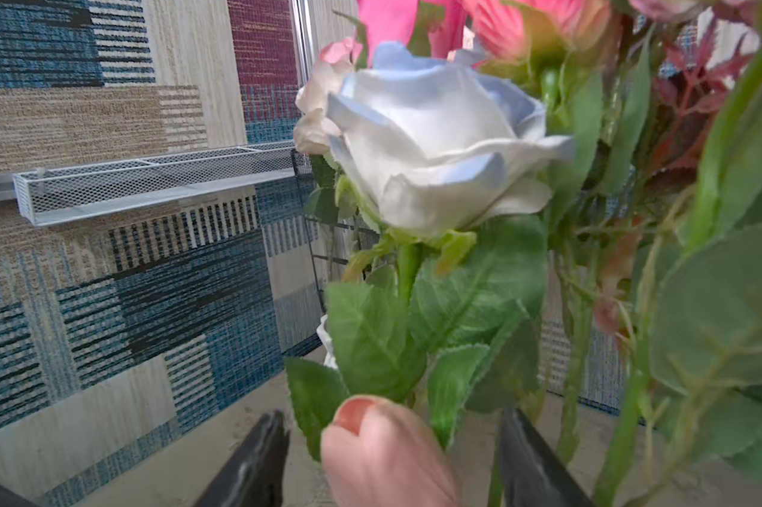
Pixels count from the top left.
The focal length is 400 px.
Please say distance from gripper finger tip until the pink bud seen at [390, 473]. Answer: about 1.8 cm
